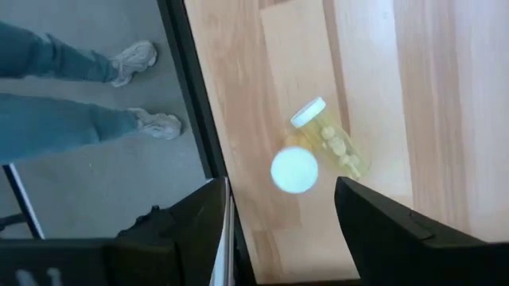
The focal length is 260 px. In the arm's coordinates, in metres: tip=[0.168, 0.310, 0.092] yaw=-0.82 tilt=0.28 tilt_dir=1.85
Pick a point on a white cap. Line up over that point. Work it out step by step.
White cap: at (294, 168)
Where the gripper would land: (292, 163)
Offset right in the image ≈ 0.002 m
Offset up in the image ≈ -0.003 m
Image right, in the arm's axes = (cos(yaw), sin(yaw)) = (cos(-0.82), sin(-0.82)) = (0.682, -0.731)
Image up, in the arm's axes = (-sin(yaw), cos(yaw)) = (0.731, 0.682)
Move = offset right × image right + offset up × image up = 0.002 × (0.682, -0.731) + (-0.003) × (0.731, 0.682) = (-0.001, -0.004) m
Goal = tip + move = (0.168, 0.310) + (-0.001, -0.004) = (0.167, 0.306) m
Length of the move = √((-0.001)² + (-0.004)²) = 0.004 m
Lined up before the move (within 0.02 m)? 0.004 < 0.02, so yes
